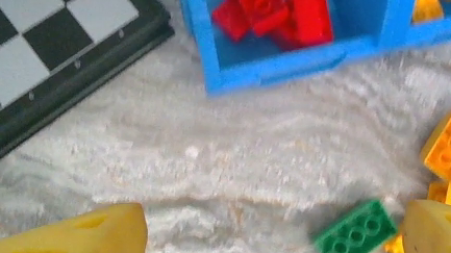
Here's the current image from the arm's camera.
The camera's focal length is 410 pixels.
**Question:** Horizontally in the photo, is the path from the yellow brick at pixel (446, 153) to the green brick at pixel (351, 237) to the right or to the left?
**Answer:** left

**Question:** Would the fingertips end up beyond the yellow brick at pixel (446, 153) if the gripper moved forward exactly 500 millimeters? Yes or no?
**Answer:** yes

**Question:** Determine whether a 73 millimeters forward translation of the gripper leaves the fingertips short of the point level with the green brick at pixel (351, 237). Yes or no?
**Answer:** yes

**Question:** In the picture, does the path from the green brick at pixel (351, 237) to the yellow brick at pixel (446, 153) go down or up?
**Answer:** up

